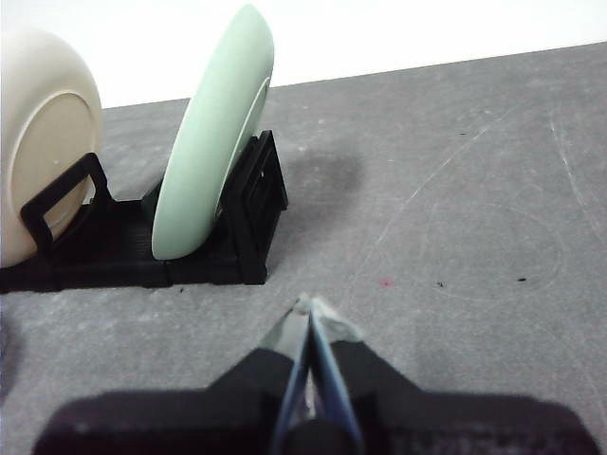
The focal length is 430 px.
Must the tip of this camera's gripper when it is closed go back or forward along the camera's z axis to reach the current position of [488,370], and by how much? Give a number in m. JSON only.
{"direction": "forward", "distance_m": 0.103}

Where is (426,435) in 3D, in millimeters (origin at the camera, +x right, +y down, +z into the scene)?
(14, 26, 53)

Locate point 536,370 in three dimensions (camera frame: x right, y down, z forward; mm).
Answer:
(122, 78, 233)

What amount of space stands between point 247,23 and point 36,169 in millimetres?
201

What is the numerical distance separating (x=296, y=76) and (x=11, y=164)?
0.527 metres

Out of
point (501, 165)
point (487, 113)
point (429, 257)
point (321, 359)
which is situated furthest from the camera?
point (487, 113)

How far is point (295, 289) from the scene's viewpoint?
31.6cm

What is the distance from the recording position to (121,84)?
78.0 cm

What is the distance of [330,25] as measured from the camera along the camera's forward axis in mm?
690

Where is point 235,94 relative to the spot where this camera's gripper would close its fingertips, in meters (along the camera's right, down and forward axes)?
(-0.043, -0.102, 0.113)

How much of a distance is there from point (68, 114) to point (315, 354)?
334 mm

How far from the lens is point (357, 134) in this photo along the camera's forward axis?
530 millimetres

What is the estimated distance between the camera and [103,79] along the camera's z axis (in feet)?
2.550

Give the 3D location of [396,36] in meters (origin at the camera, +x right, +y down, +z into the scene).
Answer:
(0.138, -0.305, 0.691)

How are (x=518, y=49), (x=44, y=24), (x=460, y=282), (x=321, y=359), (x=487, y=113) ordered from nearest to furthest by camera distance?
(x=321, y=359) → (x=460, y=282) → (x=487, y=113) → (x=518, y=49) → (x=44, y=24)

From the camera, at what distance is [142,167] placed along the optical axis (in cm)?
55.3

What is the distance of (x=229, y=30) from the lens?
0.811 feet

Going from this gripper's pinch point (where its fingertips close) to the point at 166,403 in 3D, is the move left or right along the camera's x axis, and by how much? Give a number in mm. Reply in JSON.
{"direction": "left", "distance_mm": 18}

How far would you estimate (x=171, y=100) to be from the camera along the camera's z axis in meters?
0.779

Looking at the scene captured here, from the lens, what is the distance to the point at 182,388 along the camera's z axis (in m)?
0.260

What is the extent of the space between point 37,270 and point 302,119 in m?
0.375

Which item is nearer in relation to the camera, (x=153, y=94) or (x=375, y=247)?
(x=375, y=247)

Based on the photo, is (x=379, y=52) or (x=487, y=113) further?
(x=379, y=52)

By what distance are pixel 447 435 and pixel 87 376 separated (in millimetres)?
287

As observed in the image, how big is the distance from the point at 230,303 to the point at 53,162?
189 millimetres

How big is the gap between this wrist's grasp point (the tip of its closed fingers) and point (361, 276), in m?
0.186
